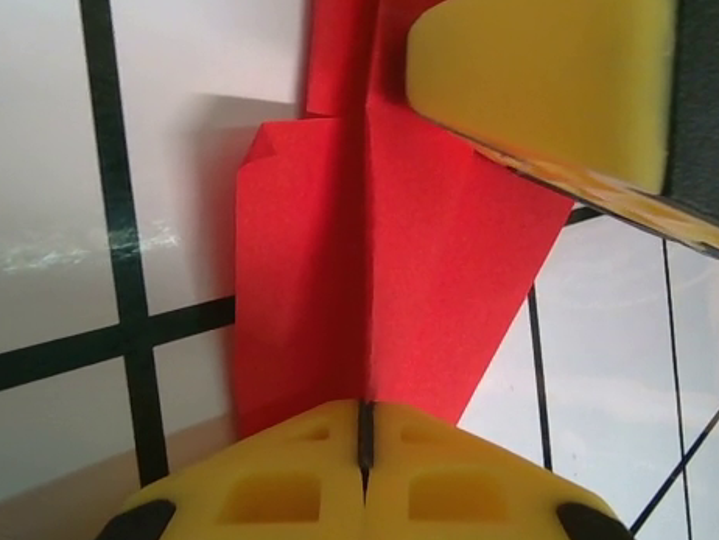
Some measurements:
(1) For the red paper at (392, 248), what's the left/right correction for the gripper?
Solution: Right: 0.5 centimeters
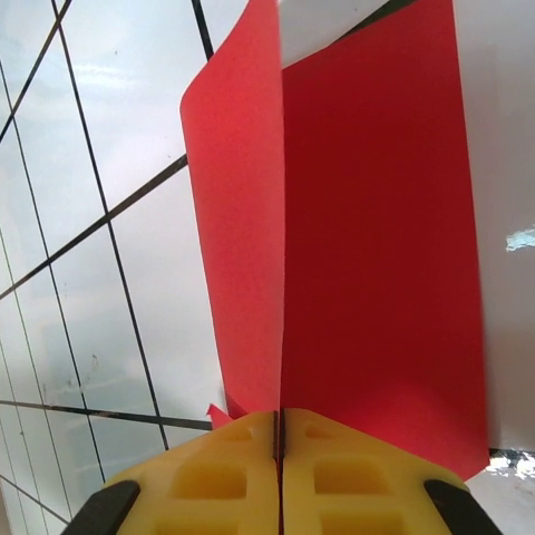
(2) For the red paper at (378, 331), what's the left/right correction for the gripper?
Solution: Right: 2.4 centimeters
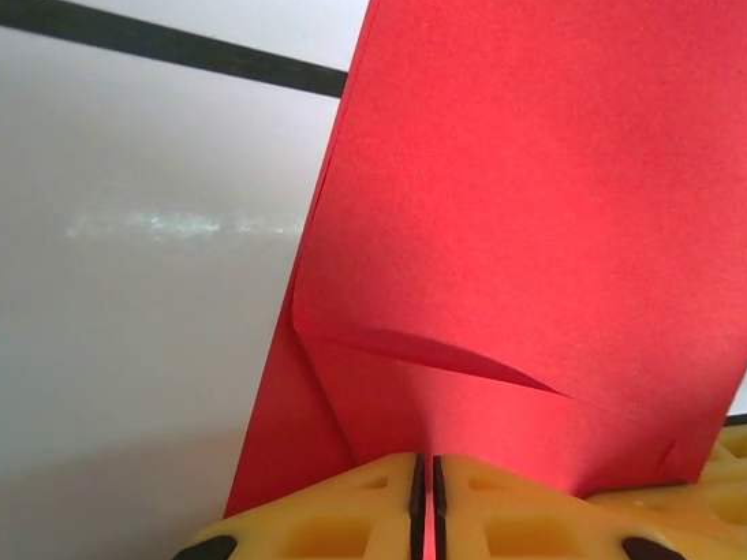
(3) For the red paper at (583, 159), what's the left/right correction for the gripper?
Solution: Right: 2.8 centimeters
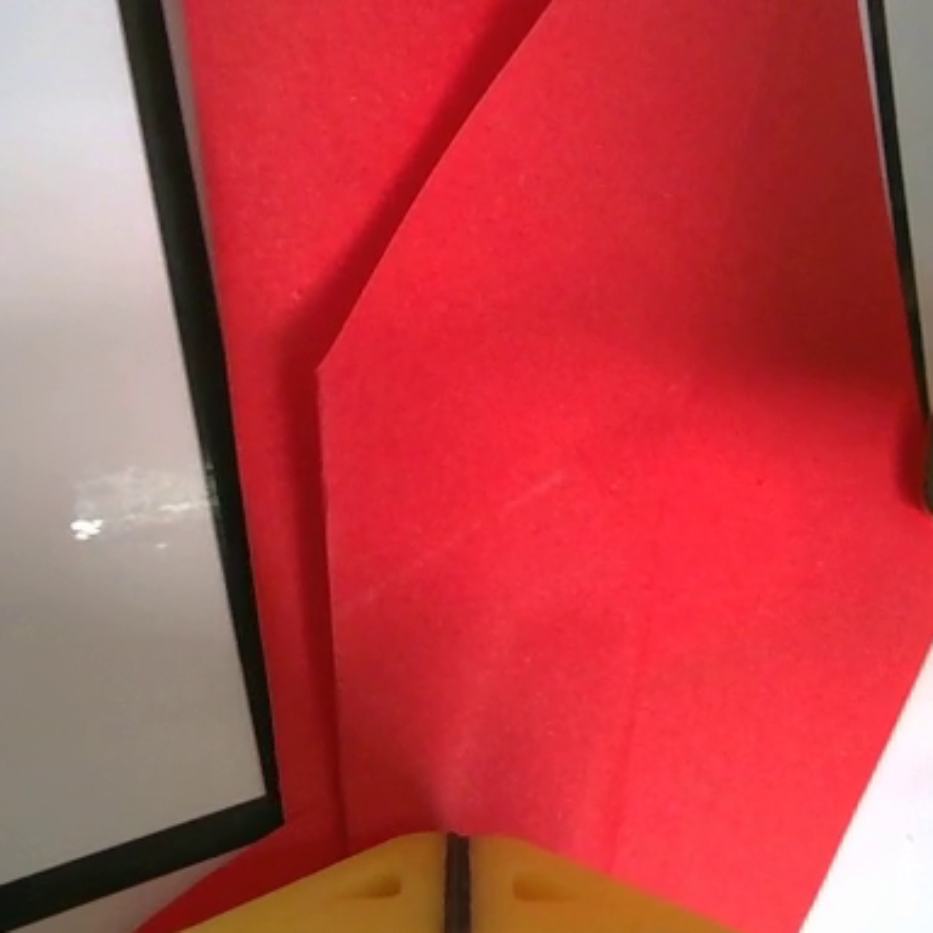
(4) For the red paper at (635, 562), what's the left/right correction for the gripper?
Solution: Right: 1.9 centimeters
